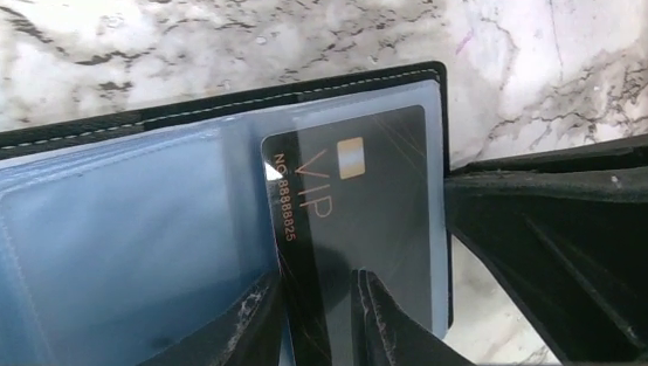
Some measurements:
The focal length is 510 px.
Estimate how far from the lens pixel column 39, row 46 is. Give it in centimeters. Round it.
The depth is 11 centimeters.
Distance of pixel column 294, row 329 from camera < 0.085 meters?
no
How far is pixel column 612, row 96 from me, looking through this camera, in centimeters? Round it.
The depth is 24 centimeters.
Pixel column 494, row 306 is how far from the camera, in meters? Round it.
0.22 meters.
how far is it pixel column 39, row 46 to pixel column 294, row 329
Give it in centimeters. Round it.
The distance is about 10 centimeters.
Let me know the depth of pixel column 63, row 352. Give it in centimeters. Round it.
Somewhere near 12 centimeters.
